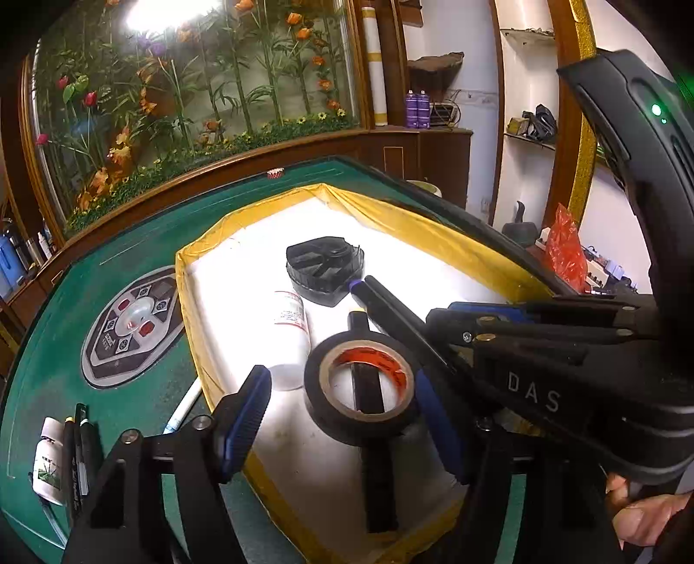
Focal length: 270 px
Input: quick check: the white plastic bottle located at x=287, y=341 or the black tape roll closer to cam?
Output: The black tape roll
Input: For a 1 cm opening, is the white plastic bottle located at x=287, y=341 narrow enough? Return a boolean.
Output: False
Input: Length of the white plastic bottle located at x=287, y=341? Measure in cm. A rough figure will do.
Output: 6 cm
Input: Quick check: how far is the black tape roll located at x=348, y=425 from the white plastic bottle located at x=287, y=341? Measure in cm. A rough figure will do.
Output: 6 cm
